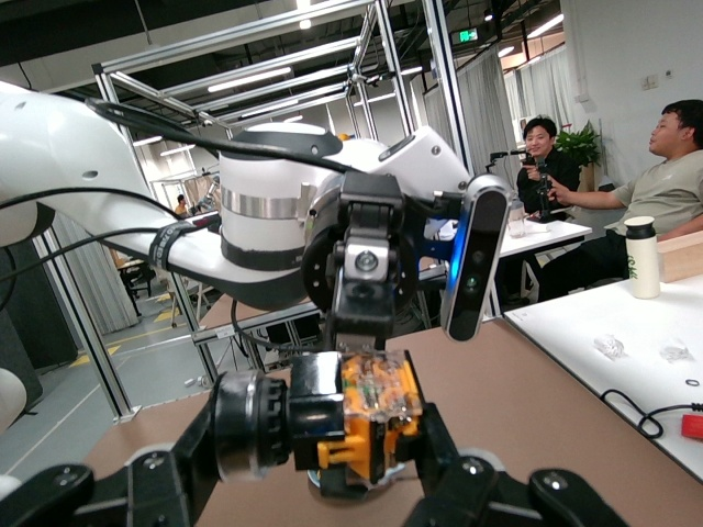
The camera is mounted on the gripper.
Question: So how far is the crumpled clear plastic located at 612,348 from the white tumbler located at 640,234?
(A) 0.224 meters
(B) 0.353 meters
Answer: B

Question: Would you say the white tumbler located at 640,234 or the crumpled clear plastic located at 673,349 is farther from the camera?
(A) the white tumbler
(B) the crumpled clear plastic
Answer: A

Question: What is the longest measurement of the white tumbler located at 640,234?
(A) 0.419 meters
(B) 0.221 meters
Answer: B

